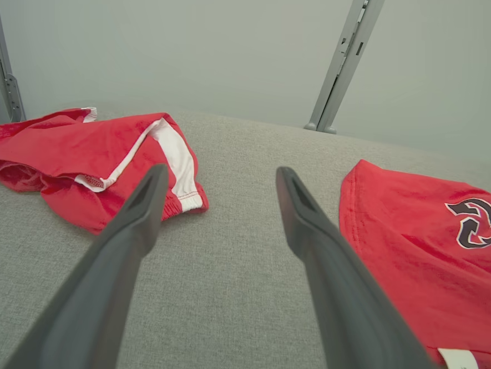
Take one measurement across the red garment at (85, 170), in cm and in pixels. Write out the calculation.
Real span ≈ 19.6 cm
Opposite edges: (7, 187), (190, 149)
Span in the image = √((190 - 7)² + (187 - 149)²) = 187 px
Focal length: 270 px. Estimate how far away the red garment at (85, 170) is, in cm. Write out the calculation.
Distance = focal length · real span / span in the image = 270 · 19.6 / 187 = 28.3 cm
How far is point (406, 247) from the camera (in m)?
0.266
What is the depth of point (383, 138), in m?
0.883
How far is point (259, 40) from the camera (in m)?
0.752
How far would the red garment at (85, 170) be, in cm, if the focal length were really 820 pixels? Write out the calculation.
Distance = focal length · real span / span in the image = 820 · 19.6 / 187 = 85.9 cm
